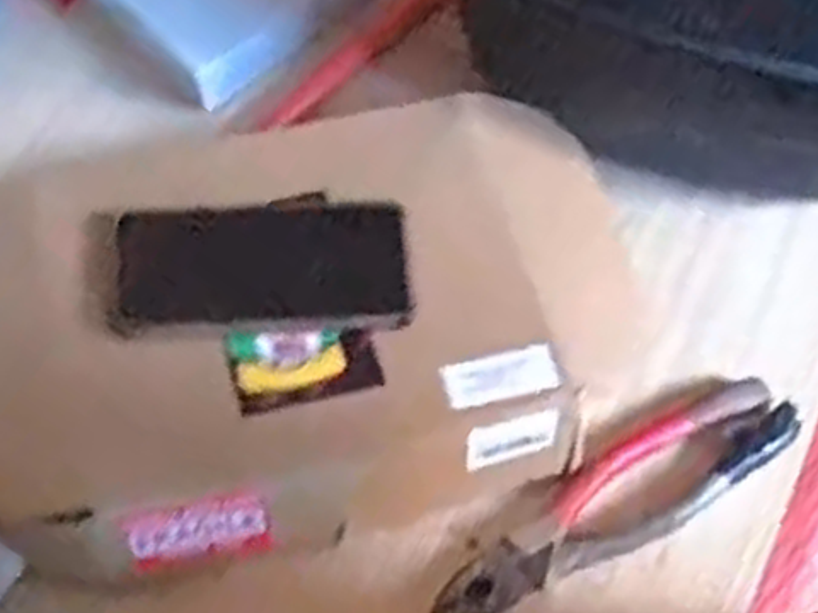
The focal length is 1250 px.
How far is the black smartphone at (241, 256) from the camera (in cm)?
67.6
